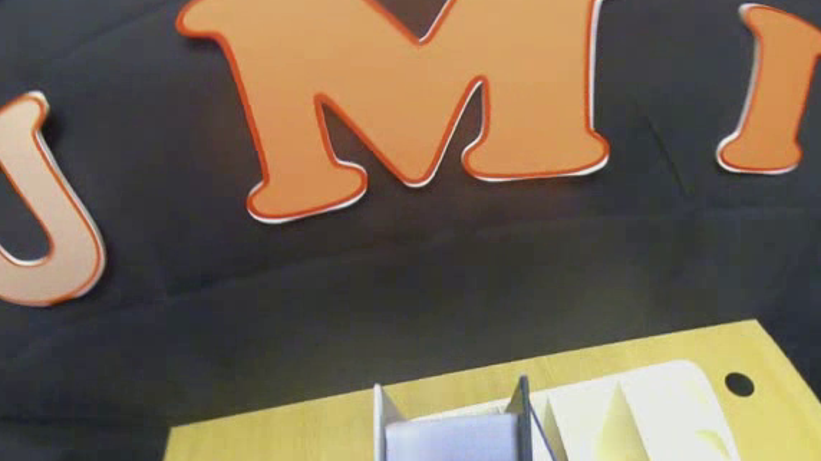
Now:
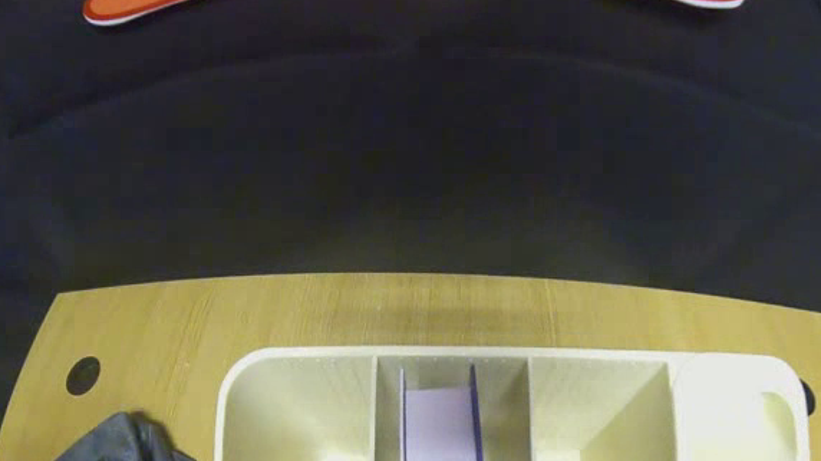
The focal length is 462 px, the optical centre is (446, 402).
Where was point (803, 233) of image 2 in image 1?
[698, 276]
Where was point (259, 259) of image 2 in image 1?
[351, 379]
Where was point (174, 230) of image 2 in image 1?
[292, 367]
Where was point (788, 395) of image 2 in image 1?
[697, 382]
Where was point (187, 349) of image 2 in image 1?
[311, 450]
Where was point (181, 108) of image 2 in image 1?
[309, 289]
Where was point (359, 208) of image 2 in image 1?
[420, 337]
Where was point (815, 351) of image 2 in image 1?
[746, 347]
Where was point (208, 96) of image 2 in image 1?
[328, 282]
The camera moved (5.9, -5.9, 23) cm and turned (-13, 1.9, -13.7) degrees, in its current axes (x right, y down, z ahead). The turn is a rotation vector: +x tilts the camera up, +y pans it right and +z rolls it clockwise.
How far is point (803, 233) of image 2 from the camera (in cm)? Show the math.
In image 1: (698, 276)
Lens distortion: too large to triangulate
Depth ~ 32.5 cm
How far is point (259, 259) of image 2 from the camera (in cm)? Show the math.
In image 1: (351, 379)
Lens distortion: too large to triangulate
Depth ~ 43.0 cm
